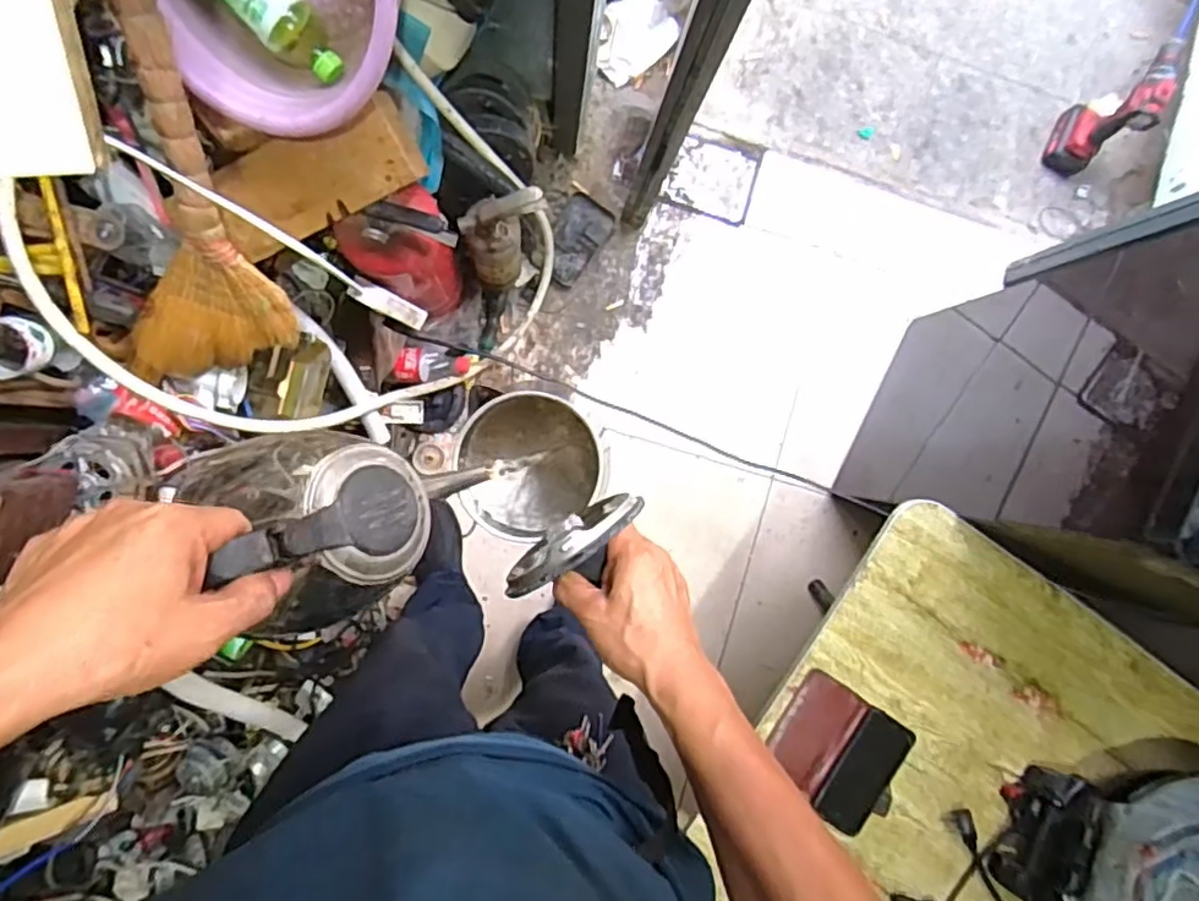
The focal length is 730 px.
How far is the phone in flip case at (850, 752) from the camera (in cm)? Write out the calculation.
Endpoints: (781, 715), (888, 788)
True size ≈ 17.4 cm
Apparent size = √((888 - 781)² + (788 - 715)²) = 130 px
Distance from the camera = focal length × true size / apparent size = 730 × 17.4 / 130 = 97.7 cm
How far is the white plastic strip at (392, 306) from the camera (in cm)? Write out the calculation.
Endpoints: (349, 286), (424, 324)
True size ≈ 12.1 cm
Apparent size = √((424 - 349)² + (324 - 286)²) = 84 px
Distance from the camera = focal length × true size / apparent size = 730 × 12.1 / 84 = 105.2 cm
